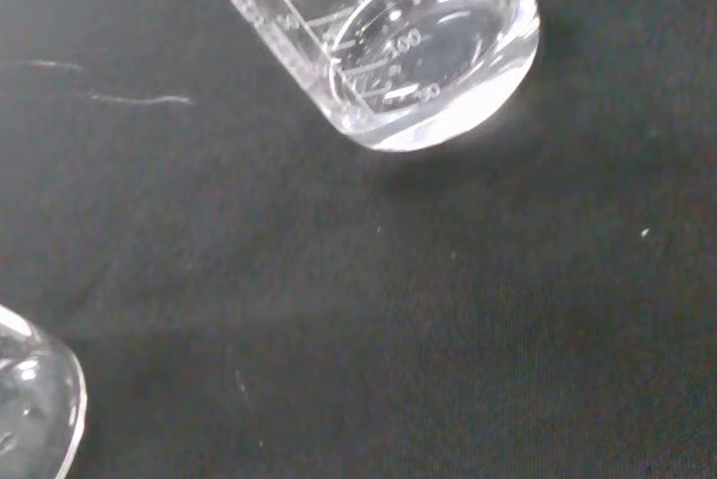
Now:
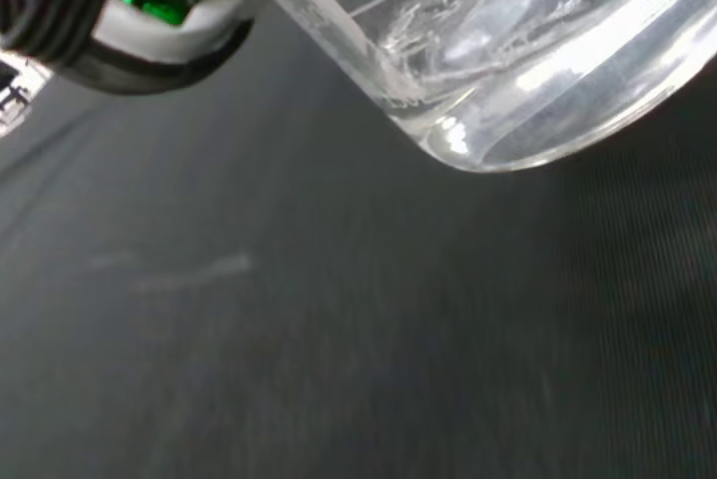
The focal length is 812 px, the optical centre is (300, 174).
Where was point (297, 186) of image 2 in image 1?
[223, 34]
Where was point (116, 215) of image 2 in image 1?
[54, 14]
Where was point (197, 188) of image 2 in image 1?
[133, 10]
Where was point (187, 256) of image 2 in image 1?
[131, 76]
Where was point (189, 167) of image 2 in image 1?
out of view
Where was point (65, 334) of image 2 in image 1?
[27, 123]
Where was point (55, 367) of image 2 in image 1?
[24, 151]
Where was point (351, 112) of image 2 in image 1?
out of view
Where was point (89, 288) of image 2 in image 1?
[42, 85]
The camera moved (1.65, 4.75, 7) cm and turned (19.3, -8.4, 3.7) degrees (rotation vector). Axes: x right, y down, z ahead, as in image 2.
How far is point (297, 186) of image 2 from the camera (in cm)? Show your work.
Match in image 1: (223, 34)
Lens distortion: small
Without the rotation = (223, 34) rotated by (-19.3, 8.4, -3.7) degrees = (343, 312)
Shift in y = 312 - 186 = 126 px
Pixels from centre = 312 - 174 = 138 px
Depth = (focal length × move down - pixels from centre × move ahead) / shift = (812 × 4.75 - 138 × 7) / 126 = (3857 - 966) / 126 = 2891 / 126 = 22.9 cm
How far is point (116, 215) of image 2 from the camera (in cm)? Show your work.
Match in image 1: (54, 14)
Lens distortion: small
Without the rotation = (54, 14) rotated by (-19.3, 8.4, -3.7) degrees = (181, 303)
Shift in y = 303 - 215 = 88 px
Pixels from centre = 303 - 174 = 129 px
Depth = (focal length × move down - pixels from centre × move ahead) / shift = (812 × 4.75 - 129 × 7) / 88 = (3857 - 903) / 88 = 2954 / 88 = 33.6 cm
